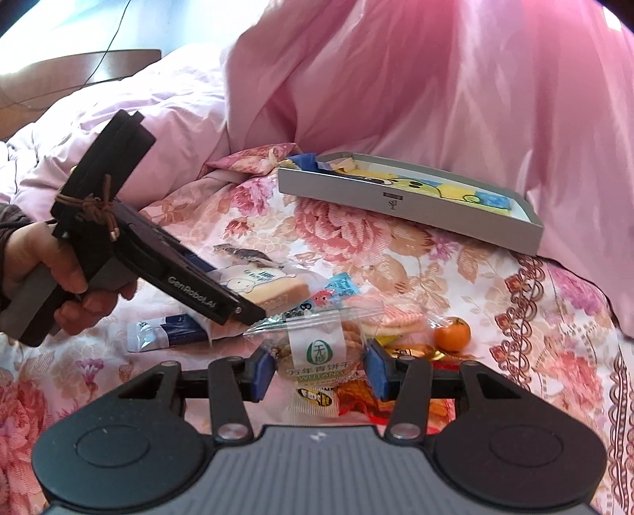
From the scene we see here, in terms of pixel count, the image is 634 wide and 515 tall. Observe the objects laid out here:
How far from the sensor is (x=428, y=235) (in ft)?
1.06

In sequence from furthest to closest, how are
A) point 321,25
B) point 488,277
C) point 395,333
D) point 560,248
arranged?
point 321,25, point 560,248, point 488,277, point 395,333

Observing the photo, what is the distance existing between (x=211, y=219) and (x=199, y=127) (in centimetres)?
17.7

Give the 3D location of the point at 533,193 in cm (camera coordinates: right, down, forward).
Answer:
(35.5, -13.8, 38.2)

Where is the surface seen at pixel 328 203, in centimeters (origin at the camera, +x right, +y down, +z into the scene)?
(1.1, -10.0, 39.2)

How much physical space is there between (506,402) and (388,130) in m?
0.60

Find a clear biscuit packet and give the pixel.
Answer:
(317, 349)

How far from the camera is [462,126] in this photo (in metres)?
0.42

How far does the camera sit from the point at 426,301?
306mm

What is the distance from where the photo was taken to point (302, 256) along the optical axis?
1.240 feet

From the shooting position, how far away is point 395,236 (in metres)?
0.34

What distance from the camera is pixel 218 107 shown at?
0.47m

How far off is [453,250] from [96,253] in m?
0.33

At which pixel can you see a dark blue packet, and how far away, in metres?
[167,333], 0.222 metres

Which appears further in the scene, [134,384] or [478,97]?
[478,97]

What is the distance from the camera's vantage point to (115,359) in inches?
7.40

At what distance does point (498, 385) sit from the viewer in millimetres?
72

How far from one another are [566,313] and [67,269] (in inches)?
17.16

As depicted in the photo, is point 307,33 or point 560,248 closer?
point 560,248
